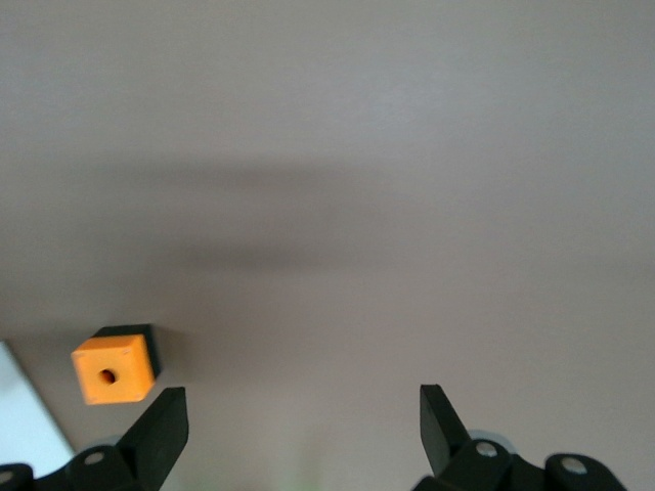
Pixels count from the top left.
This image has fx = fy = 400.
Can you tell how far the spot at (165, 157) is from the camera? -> 47.7 cm
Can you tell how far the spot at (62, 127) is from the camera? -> 46.7 cm
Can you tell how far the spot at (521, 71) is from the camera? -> 44.7 cm
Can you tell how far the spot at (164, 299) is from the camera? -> 53.0 cm
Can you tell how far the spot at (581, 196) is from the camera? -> 48.6 cm
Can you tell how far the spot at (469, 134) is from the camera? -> 46.7 cm
